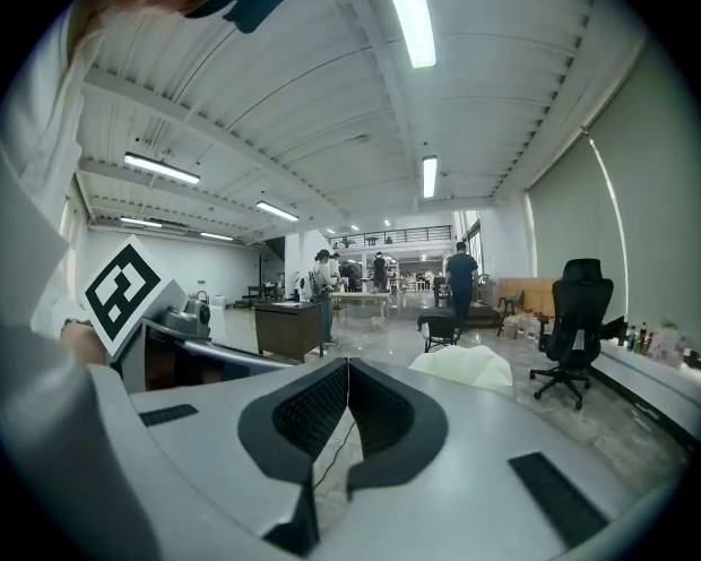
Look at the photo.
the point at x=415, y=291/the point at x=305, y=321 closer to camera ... the point at x=305, y=321
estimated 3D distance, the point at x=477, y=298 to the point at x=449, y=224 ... 2.4 m
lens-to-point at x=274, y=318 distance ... 1.9 m
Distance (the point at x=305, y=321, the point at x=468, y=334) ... 2.9 m
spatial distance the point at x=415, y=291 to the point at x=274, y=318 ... 3.8 m
